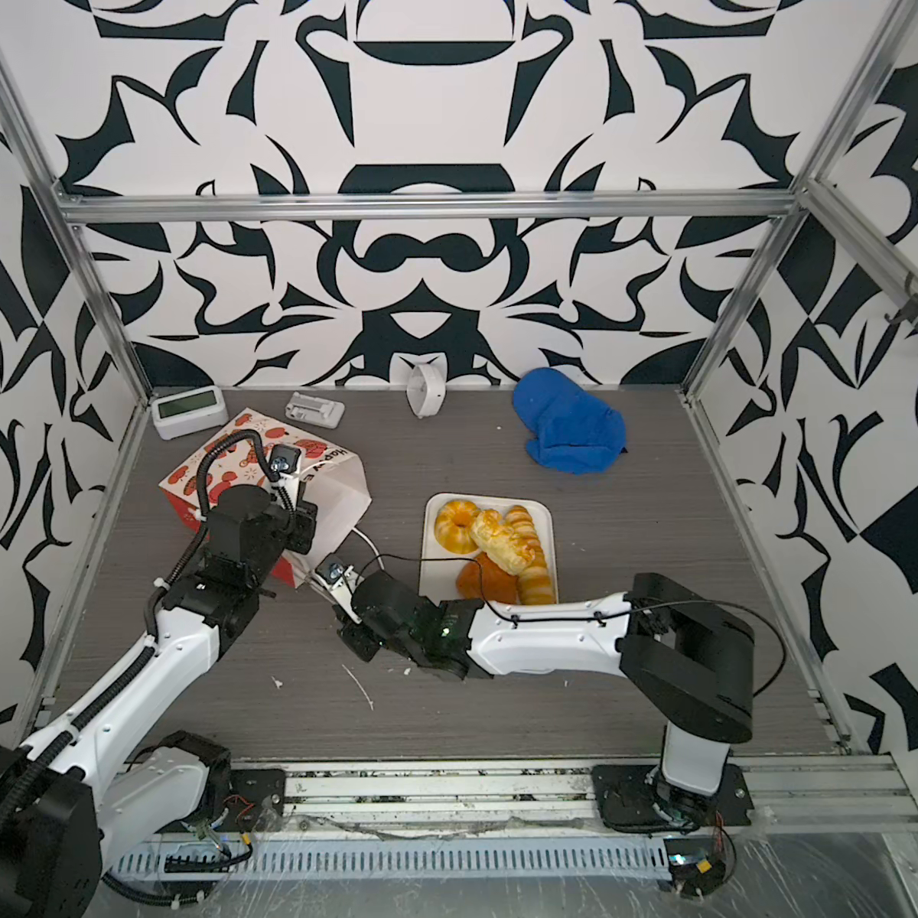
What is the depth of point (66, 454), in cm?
100.5
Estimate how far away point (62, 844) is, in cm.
39.2
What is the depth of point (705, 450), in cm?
117.6
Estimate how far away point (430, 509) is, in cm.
102.9
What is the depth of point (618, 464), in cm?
110.9
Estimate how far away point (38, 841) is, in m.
0.390
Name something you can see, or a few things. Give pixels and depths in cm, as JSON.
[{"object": "white digital clock", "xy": [176, 415], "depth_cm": 112.7}, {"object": "blue cap", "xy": [574, 430], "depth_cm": 114.0}, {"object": "aluminium frame base rail", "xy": [286, 802], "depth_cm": 75.6}]
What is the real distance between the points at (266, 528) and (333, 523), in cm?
34.3
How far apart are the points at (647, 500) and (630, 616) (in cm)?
61.4
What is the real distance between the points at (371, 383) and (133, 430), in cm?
51.6
